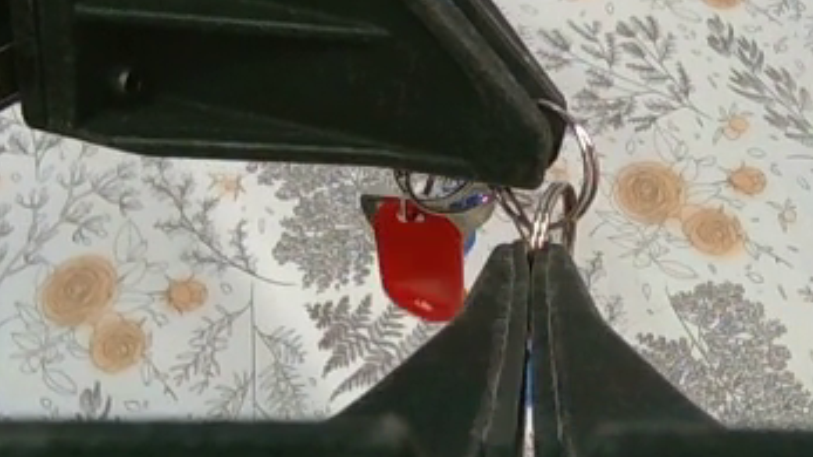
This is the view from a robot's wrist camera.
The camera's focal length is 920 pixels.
### What's the red-tagged key's width (centimeters)? Round it. Digits only.
2

### What's the depth to the red-tagged key (centimeters)? Round it. Digits only.
21

